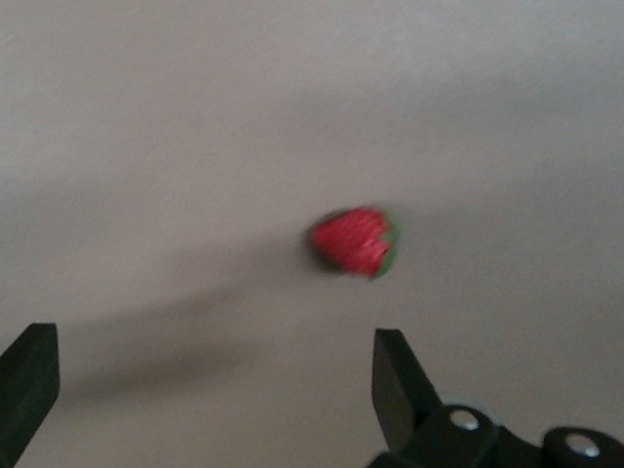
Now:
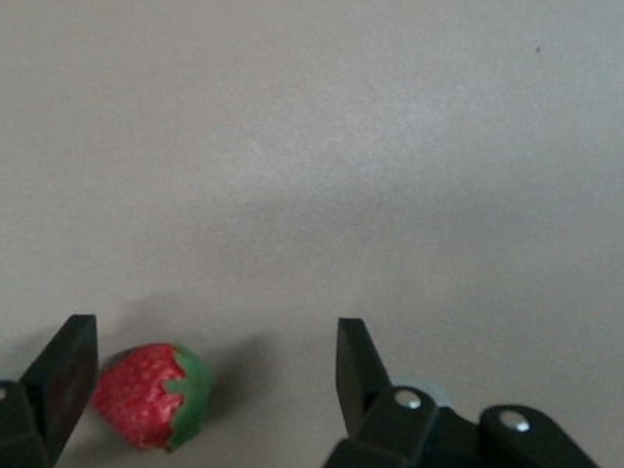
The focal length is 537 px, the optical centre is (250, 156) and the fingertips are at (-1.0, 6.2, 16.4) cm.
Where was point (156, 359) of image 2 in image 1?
[369, 220]
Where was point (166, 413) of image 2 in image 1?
[377, 255]
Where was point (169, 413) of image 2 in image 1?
[379, 255]
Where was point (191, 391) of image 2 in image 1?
[392, 242]
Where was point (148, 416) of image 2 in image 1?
[364, 256]
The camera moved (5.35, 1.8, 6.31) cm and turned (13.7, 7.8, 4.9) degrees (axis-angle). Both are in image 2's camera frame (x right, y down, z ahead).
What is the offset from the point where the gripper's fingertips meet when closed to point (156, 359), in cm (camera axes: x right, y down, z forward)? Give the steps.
In image 1: (369, 220)
Lens distortion: small
Corrected for the turn = (369, 220) rotated by (-13.7, -7.8, -4.9) degrees = (309, 346)
Disparity in x = 309 - 156 = 153 px
Pixels from centre = 309 - 250 = 59 px
Depth = (focal length * move right - pixels from centre * move ahead) / disparity = (537 * 5.35 - 59 * 6.31) / 153 = (2872.95 - 372.29) / 153 = 2500.66 / 153 = 16.3 cm
Right of the camera = (x - centre x) * depth / focal length = (156 - 250) * 16.3 / 537 = -2.9 cm
Down from the camera = (y - centre y) * depth / focal length = (359 - 156) * 16.3 / 537 = 6.2 cm
From the fingertips = (right, down, depth) - fingertips = (-2.9, 6.2, 16.3) - (-1.0, 6.2, 16.4) = (-1.9, 0.0, -0.1) cm
Between the fingers? yes
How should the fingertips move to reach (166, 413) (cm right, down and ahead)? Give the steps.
In image 1: (377, 255)
Lens distortion: small
Corrected for the turn = (377, 255) rotated by (-13.7, -7.8, -4.9) degrees = (322, 383)
Disparity in x = 322 - 166 = 156 px
Pixels from centre = 322 - 250 = 72 px
Depth = (focal length * move right - pixels from centre * move ahead) / disparity = (537 * 5.35 - 72 * 6.31) / 156 = (2872.95 - 454.32) / 156 = 2418.63 / 156 = 15.5 cm
Right of the camera = (x - centre x) * depth / focal length = (166 - 250) * 15.5 / 537 = -2.4 cm
Down from the camera = (y - centre y) * depth / focal length = (413 - 156) * 15.5 / 537 = 7.4 cm
From the fingertips = (right, down, depth) - fingertips = (-2.4, 7.4, 15.5) - (-1.0, 6.2, 16.4) = (-1.4, 1.2, -0.9) cm
Between the fingers? maybe
